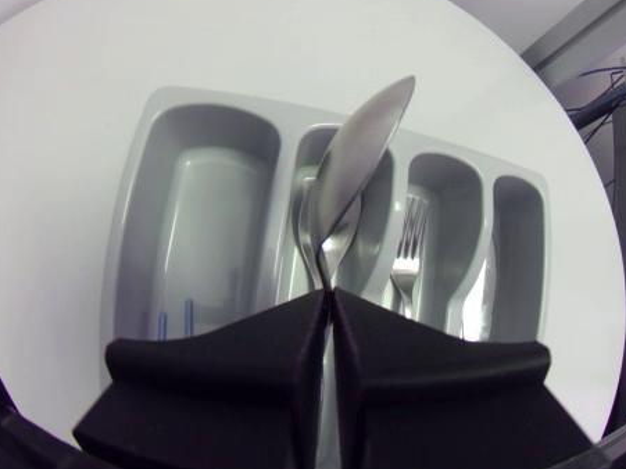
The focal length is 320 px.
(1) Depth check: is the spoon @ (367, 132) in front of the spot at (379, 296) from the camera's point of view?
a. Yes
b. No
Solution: a
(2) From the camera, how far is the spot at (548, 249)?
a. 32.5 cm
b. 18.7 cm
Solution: b
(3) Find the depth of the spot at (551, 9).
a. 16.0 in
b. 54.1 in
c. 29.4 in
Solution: a
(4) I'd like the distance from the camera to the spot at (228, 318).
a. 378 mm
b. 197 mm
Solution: b
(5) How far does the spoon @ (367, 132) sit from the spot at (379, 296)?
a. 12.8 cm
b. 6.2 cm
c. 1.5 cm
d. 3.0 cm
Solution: a
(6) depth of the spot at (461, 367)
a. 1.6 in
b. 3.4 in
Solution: a
